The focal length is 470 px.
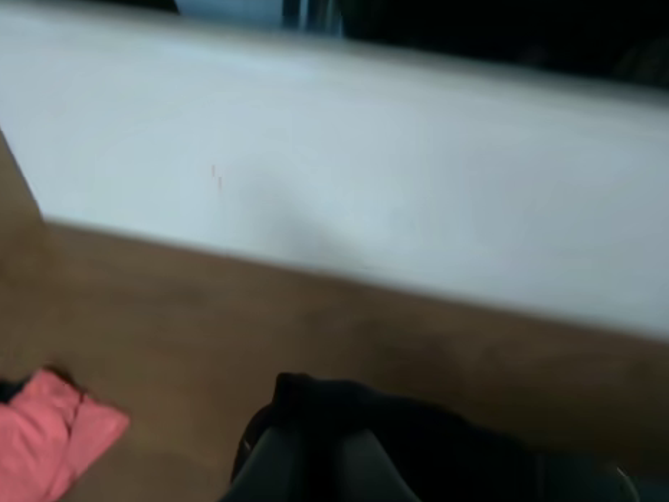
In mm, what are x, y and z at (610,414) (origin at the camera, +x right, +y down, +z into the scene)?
(402, 239, 686)

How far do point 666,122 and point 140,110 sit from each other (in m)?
0.665

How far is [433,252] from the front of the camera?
0.755 m

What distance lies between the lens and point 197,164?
2.298 ft

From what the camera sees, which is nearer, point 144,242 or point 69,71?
point 69,71

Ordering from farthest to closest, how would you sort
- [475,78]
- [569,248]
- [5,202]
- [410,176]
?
[5,202] > [569,248] > [410,176] > [475,78]

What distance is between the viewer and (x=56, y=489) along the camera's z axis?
1.779 ft

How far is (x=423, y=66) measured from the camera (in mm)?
549

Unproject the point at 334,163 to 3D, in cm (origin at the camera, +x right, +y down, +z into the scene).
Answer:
(-0.1, -12.3, 65.8)

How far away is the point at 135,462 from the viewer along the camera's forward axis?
0.584 m

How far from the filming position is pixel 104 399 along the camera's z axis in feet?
2.083

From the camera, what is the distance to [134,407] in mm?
630

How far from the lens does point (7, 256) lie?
30.68 inches

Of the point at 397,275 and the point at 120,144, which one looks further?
the point at 397,275

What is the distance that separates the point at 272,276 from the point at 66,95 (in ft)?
1.350

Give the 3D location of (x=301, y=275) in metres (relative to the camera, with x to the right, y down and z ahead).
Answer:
(-0.058, 0.042, 0.809)

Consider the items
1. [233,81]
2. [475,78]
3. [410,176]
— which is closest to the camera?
[475,78]

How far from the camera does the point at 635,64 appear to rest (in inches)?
20.82

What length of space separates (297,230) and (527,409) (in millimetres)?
439

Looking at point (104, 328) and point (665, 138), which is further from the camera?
point (104, 328)

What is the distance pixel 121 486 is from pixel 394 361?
0.404 meters

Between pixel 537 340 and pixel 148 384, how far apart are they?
23.73 inches

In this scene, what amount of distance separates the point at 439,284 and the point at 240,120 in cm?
42.5
